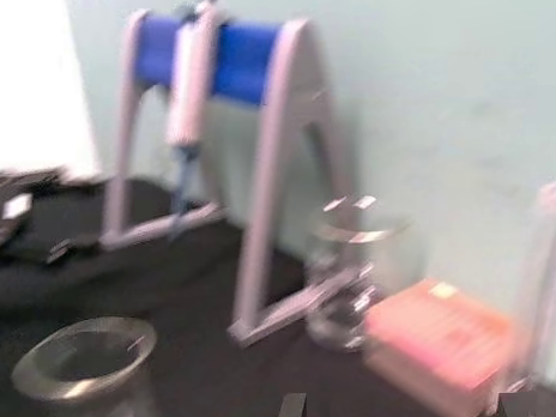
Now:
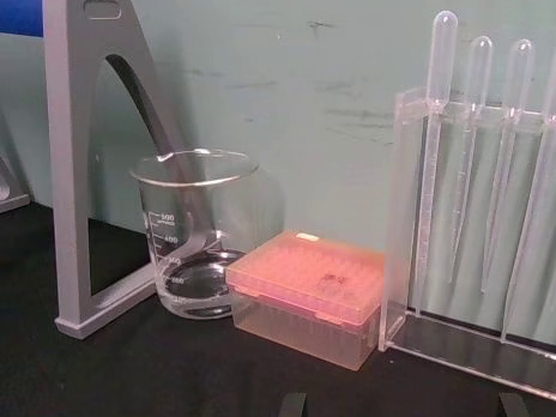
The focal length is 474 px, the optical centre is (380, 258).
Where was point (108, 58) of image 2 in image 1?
[305, 125]
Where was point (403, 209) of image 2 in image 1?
[532, 286]
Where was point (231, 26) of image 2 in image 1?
[405, 102]
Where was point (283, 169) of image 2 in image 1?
[430, 226]
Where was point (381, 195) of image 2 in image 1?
[515, 266]
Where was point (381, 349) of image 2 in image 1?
[490, 413]
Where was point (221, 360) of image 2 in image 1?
[349, 387]
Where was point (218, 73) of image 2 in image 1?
[388, 138]
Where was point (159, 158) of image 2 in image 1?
[327, 207]
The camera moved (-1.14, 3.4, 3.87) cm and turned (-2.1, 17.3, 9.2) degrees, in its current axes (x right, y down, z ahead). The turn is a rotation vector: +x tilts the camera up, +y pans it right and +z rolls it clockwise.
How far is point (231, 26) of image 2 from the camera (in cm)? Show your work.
In image 1: (405, 102)
Lens distortion: small
Corrected for the turn = (405, 102) rotated by (2.1, -17.3, -9.2) degrees = (231, 86)
Parallax in y = 86 − 26 = 60 px
Pixels from centre = 86 − 258 = -172 px
Depth = (focal length × move down − pixels from centre × move ahead) / parallax = (474 × 3.4 − (-172) × 3.87) / 60 = (1611.6 − (-665.64)) / 60 = 2277.24 / 60 = 38.0 cm
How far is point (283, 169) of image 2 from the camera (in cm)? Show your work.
In image 1: (430, 226)
Lens distortion: small
Corrected for the turn = (430, 226) rotated by (2.1, -17.3, -9.2) degrees = (279, 212)
Parallax in y = 212 − 169 = 43 px
Pixels from centre = 212 − 258 = -46 px
Depth = (focal length × move down − pixels from centre × move ahead) / parallax = (474 × 3.4 − (-46) × 3.87) / 43 = (1611.6 − (-178.02)) / 43 = 1789.62 / 43 = 41.6 cm
